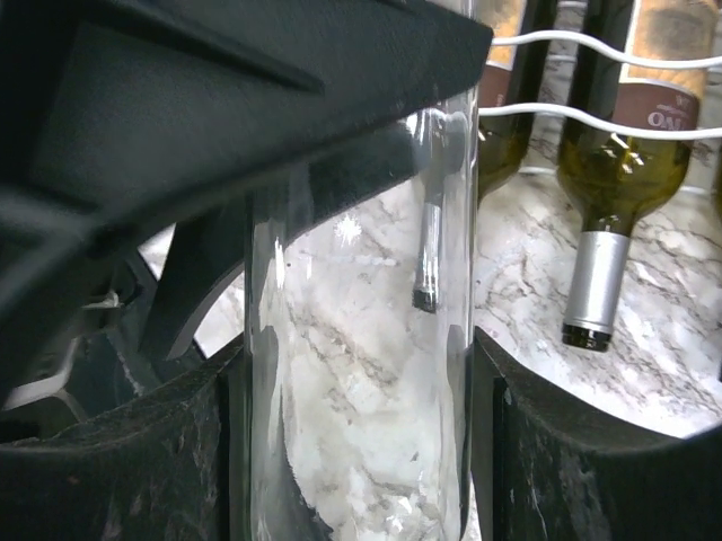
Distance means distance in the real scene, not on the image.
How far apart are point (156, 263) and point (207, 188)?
36.6cm

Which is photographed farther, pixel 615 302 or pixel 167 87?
pixel 615 302

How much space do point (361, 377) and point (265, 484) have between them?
3.4 centimetres

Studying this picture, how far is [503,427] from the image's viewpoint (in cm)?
8.6

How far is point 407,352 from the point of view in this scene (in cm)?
12.0

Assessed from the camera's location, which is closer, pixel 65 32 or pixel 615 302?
pixel 65 32

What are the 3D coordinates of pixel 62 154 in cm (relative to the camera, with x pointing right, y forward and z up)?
(-5.5, 9.2, 2.1)

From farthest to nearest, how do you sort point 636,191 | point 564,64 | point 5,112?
point 564,64 → point 636,191 → point 5,112

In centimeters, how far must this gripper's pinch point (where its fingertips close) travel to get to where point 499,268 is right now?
21.9

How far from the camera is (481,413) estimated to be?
4.13 inches

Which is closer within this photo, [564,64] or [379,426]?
[379,426]

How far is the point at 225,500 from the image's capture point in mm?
98

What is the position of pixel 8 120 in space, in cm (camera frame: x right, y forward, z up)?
(-6.1, 8.8, 2.6)

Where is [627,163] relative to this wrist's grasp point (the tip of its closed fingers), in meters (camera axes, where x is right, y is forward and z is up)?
(0.145, 0.113, 0.079)

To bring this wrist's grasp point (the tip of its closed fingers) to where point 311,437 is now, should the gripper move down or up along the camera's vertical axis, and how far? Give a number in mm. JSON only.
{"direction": "down", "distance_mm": 20}

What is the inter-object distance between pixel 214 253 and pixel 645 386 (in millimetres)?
292

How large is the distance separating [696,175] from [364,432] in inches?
12.32

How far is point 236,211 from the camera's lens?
0.144 metres

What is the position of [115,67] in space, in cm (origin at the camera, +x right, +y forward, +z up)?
(-4.5, 9.3, 3.8)

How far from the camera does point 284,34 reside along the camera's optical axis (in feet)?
0.313

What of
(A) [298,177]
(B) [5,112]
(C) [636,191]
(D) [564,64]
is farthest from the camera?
(D) [564,64]

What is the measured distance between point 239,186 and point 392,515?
0.086 m

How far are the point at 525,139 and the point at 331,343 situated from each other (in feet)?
0.751

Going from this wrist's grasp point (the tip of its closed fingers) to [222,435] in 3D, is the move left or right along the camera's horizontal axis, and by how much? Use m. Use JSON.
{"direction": "left", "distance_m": 0.029}

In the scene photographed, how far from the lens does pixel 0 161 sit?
0.290 ft

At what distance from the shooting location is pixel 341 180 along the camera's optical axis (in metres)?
0.116

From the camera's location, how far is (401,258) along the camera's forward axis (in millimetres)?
119
